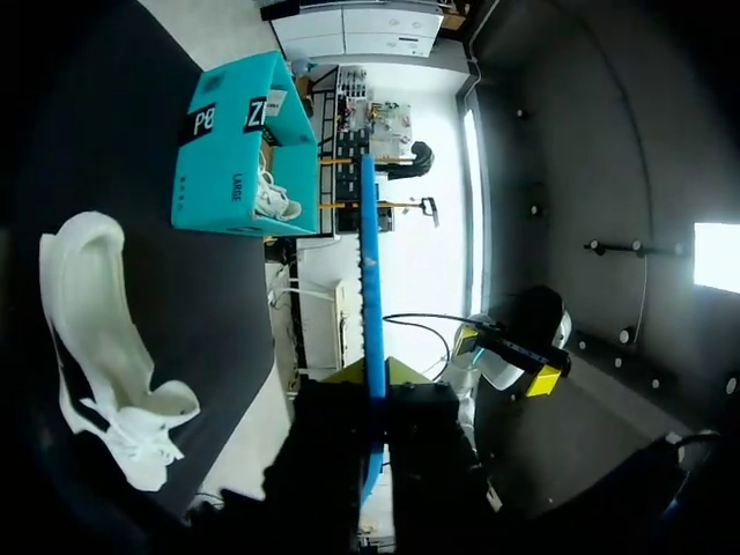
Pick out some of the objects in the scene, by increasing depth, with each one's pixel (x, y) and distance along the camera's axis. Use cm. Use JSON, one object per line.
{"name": "teal cardboard box", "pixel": [237, 103], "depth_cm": 24.4}
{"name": "white shoe", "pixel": [272, 200], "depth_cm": 44.8}

